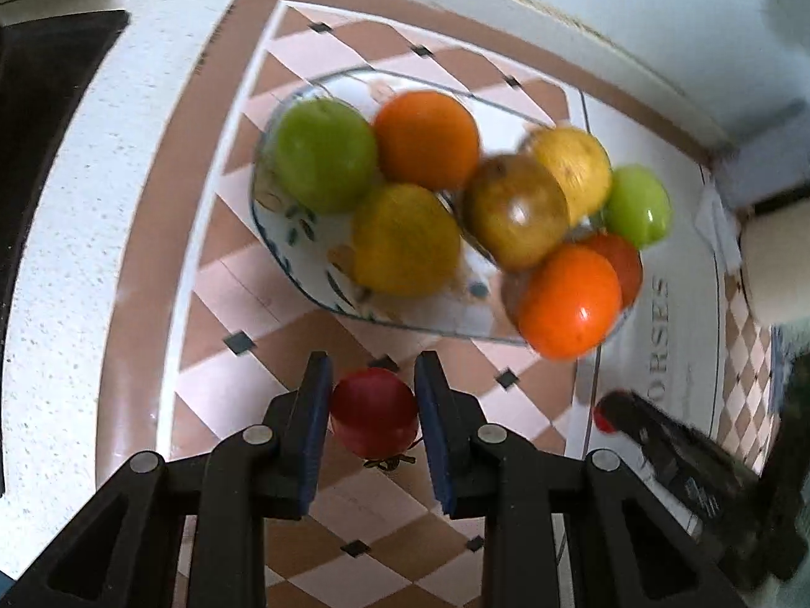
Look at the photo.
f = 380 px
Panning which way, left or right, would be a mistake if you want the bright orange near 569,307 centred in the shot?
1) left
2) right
1
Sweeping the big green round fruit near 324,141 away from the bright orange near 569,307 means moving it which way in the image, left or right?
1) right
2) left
2
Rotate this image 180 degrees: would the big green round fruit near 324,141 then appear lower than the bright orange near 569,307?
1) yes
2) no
1
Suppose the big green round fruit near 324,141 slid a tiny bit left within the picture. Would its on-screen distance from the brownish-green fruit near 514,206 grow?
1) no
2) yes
2
